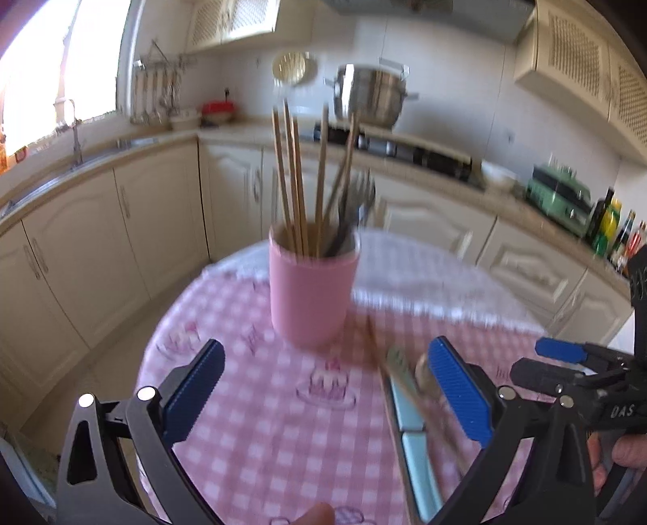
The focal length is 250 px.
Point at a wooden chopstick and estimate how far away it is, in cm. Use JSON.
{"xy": [288, 228], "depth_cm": 23.0}
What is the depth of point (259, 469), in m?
0.14
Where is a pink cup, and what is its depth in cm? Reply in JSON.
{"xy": [308, 290], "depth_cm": 20.1}
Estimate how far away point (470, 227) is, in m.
0.64
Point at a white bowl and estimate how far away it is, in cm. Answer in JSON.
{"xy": [500, 179], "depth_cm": 65.1}
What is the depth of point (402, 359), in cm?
24.7
